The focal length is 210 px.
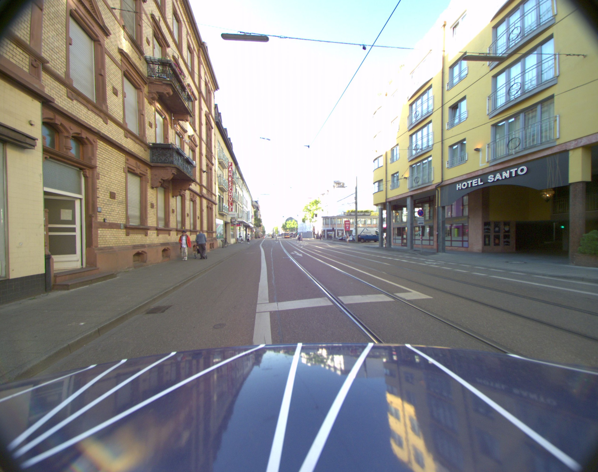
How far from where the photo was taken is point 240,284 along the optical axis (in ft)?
23.9

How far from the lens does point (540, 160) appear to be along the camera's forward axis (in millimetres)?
9868

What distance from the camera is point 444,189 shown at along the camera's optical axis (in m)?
15.2

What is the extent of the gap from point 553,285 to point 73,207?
15070 millimetres

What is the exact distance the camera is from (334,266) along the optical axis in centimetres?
1067

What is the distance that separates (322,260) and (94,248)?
33.5 feet

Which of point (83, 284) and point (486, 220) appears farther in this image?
point (486, 220)

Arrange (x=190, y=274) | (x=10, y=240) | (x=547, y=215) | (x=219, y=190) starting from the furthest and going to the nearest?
(x=219, y=190) > (x=547, y=215) > (x=190, y=274) > (x=10, y=240)

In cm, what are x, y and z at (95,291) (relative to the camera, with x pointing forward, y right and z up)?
(569, -555, -145)

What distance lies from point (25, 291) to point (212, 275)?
5147 millimetres

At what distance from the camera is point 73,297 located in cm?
513

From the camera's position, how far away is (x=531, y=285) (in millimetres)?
6717

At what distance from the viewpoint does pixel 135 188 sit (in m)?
8.87

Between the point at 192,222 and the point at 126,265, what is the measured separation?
319 inches

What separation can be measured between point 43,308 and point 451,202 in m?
19.4

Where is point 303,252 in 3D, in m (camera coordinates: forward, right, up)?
(19.39, 0.30, -1.28)

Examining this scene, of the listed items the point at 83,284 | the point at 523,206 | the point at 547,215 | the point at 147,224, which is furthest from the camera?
the point at 523,206

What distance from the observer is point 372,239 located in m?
36.1

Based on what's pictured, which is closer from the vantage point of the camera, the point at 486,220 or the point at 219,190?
the point at 486,220

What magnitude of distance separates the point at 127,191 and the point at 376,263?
40.0ft

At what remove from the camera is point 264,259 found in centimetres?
1408

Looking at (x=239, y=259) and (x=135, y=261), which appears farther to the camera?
(x=239, y=259)

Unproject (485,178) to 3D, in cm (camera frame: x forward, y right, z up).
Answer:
(1235, 1089, 353)
